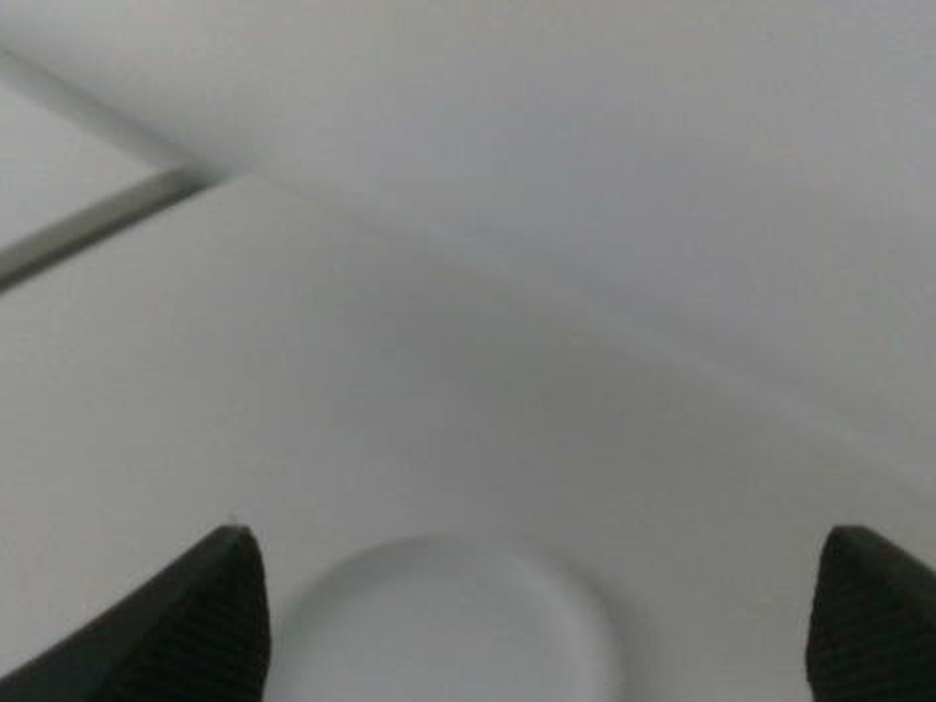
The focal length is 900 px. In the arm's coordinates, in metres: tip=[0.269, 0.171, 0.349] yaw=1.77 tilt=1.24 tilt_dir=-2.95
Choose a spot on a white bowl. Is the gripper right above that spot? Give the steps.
White bowl: at (443, 625)
Spot straight below the gripper: below the picture
Error right in the picture ≈ -0.030 m
Error up in the picture ≈ 0.223 m
Picture right, in the arm's axes = (cos(yaw), sin(yaw)) = (cos(1.77), sin(1.77)) = (-0.198, 0.980)
Picture up, in the arm's axes = (-sin(yaw), cos(yaw)) = (-0.980, -0.198)
Move = error right * picture right + error up * picture up = -0.030 * (-0.198, 0.980) + 0.223 * (-0.980, -0.198) = (-0.213, -0.074) m
New position = tip + move = (0.269, 0.171) + (-0.213, -0.074) = (0.056, 0.097) m
Distance to move = sqrt((-0.213)^2 + (-0.074)^2) = 0.225 m
Lined up (within 0.02 m)? 0.225 >= 0.02, so no
